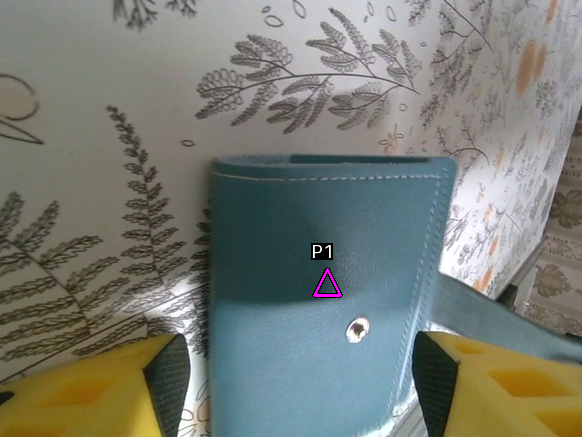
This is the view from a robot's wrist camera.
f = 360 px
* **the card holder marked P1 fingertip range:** 0.019 m
